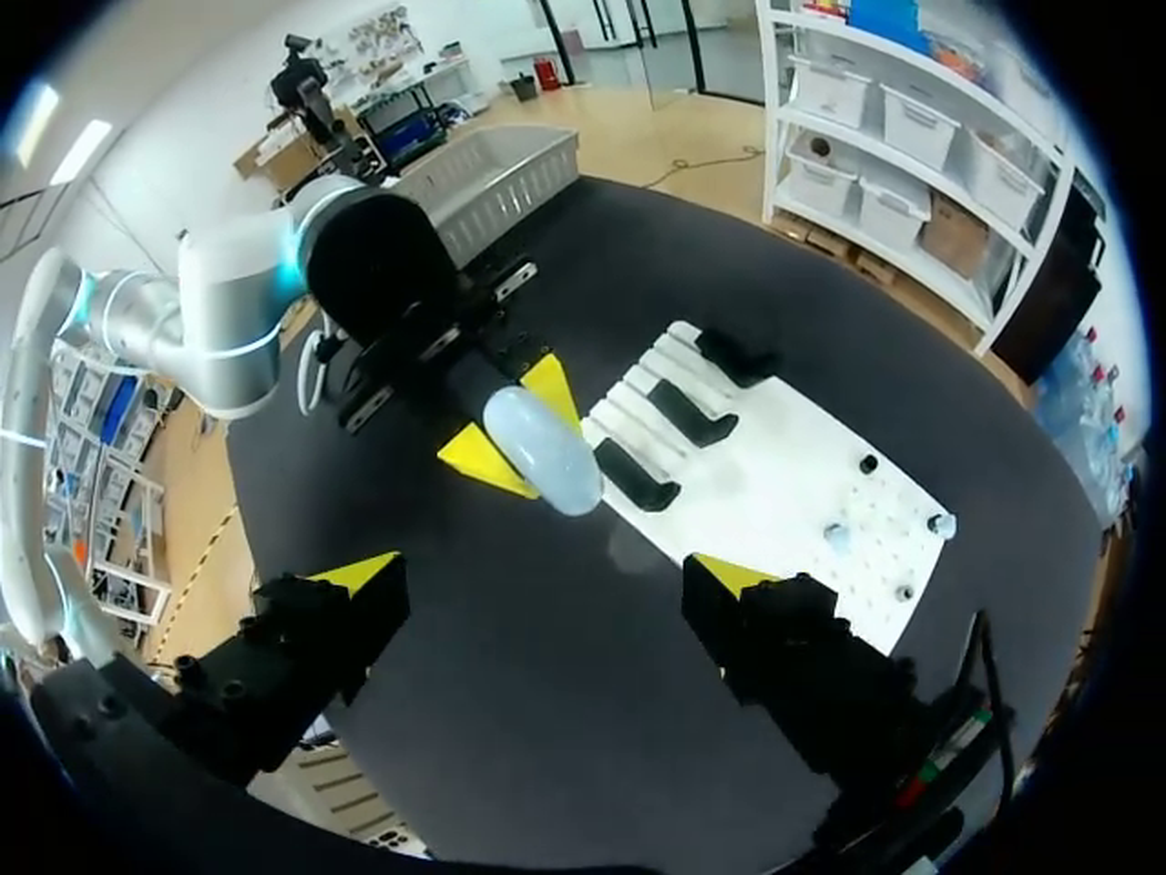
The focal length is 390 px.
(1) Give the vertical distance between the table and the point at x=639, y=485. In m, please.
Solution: 0.024 m
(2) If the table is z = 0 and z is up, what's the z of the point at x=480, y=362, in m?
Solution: 0.132 m
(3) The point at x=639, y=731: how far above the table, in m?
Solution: 0.000 m
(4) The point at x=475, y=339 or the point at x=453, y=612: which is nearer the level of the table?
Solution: the point at x=453, y=612
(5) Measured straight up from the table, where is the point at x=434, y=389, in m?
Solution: 0.131 m
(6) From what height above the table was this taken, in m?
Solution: 0.264 m
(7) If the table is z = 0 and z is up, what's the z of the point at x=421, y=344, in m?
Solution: 0.146 m
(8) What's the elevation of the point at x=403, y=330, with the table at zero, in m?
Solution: 0.151 m
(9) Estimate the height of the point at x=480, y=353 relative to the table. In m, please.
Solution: 0.132 m
